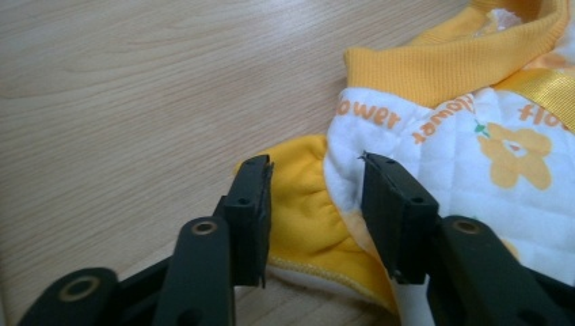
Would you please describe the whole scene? A white and yellow garment with a flower print lies on a light wood-grain surface, partly out of view on the right. Two dark gripper fingers reach in from the bottom of the photo, close to a yellow part of the garment.
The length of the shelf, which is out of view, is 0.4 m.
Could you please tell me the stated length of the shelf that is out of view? 0.4 m
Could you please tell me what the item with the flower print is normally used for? Being worn as clothing.
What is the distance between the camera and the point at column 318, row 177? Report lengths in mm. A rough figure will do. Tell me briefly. I'd say 100 millimetres.
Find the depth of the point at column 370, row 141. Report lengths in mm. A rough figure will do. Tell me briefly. Its depth is about 100 millimetres.
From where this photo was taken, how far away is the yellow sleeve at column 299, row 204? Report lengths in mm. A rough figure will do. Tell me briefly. Estimated at 96 millimetres.
